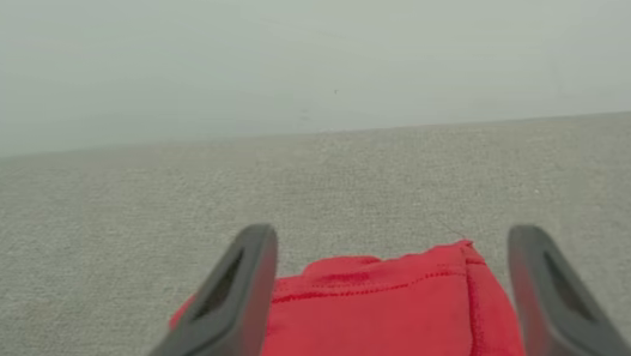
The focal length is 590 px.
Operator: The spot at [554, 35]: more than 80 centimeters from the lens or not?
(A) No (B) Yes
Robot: (A)
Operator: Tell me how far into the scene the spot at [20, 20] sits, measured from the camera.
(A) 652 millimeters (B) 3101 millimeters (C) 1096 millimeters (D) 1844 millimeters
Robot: (A)
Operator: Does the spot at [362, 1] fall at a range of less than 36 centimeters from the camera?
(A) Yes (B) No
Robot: (B)
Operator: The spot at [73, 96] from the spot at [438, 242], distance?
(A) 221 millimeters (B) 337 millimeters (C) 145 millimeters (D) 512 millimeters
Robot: (D)
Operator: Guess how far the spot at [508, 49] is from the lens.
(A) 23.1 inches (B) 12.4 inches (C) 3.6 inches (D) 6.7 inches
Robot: (A)
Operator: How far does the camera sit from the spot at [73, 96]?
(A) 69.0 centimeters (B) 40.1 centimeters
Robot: (A)
